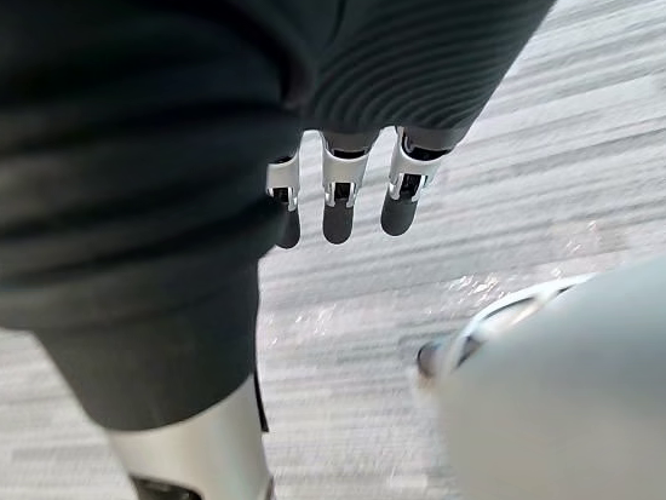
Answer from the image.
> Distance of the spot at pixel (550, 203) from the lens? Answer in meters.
about 0.549 meters
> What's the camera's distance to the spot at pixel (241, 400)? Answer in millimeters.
about 61 millimeters
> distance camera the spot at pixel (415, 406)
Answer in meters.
about 0.534 meters
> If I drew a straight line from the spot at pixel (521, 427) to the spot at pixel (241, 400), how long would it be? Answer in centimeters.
about 17.8 centimeters
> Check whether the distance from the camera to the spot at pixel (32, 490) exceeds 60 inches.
no
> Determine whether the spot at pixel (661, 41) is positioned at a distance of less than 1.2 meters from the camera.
yes
